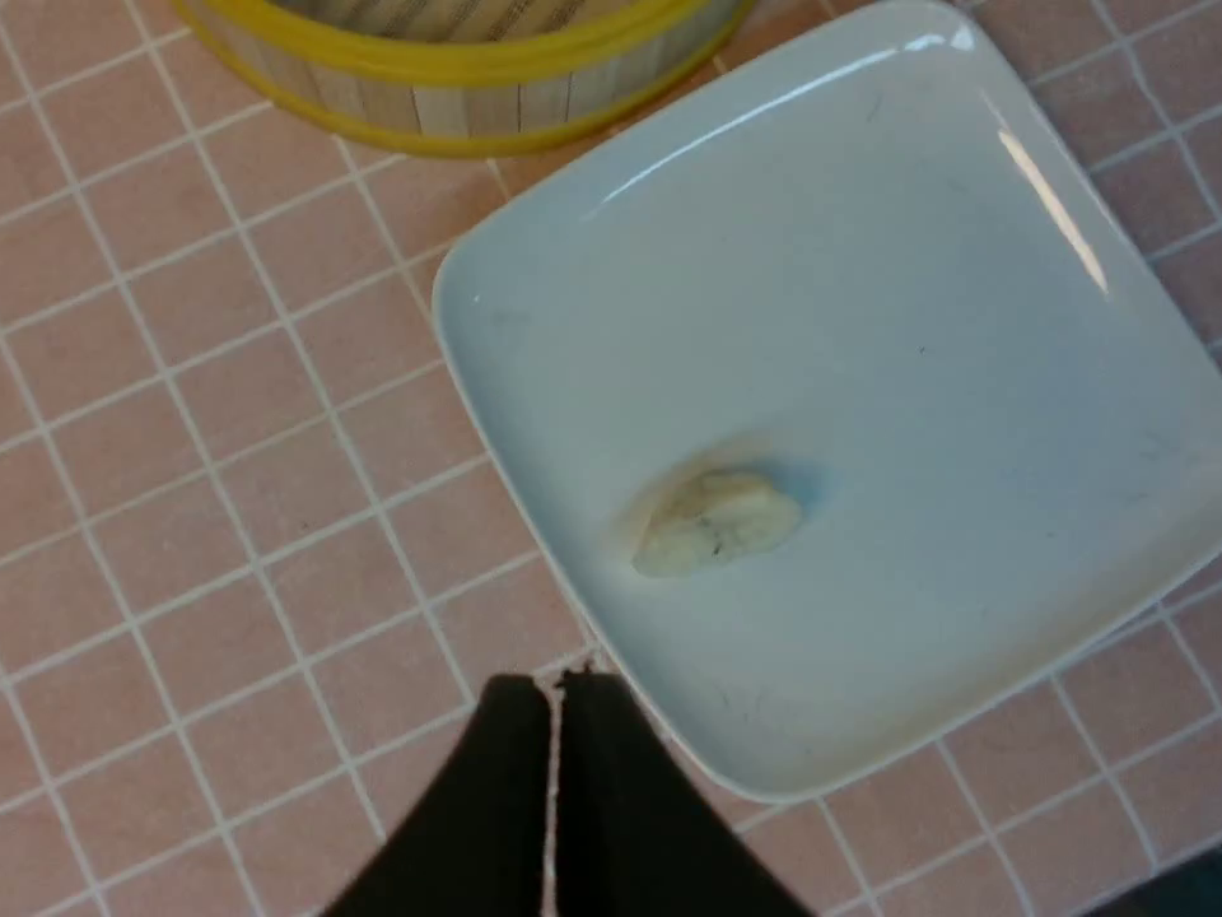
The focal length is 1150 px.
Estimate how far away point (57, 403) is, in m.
0.412
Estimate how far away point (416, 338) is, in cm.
41.7
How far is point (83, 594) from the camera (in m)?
0.403
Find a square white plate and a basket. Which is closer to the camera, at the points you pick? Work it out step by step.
Square white plate: pixel (819, 291), depth: about 41.7 cm
Basket: pixel (441, 78), depth: about 36.3 cm
Compare the depths: 36.3 < 41.7
Closer to the camera: basket
